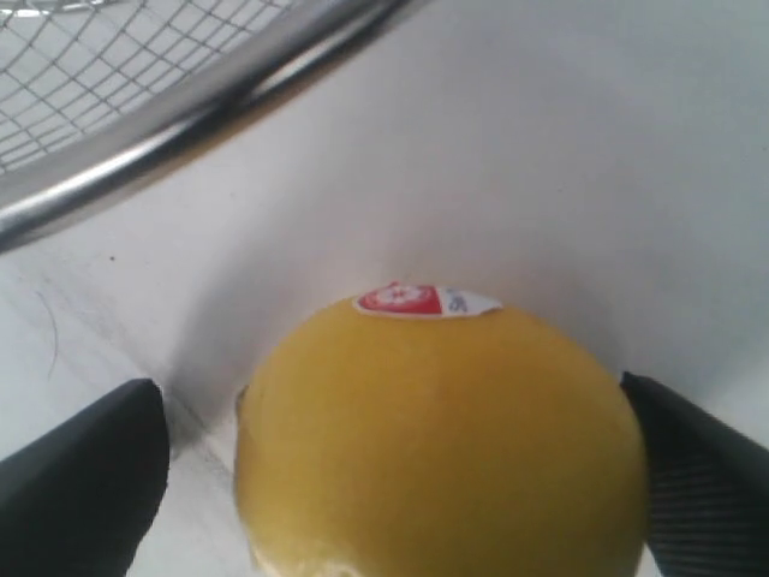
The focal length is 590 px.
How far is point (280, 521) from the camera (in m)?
0.079
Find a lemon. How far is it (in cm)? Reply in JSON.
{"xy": [469, 445], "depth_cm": 7.6}
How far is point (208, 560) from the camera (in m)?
0.130
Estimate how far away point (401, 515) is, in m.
0.074
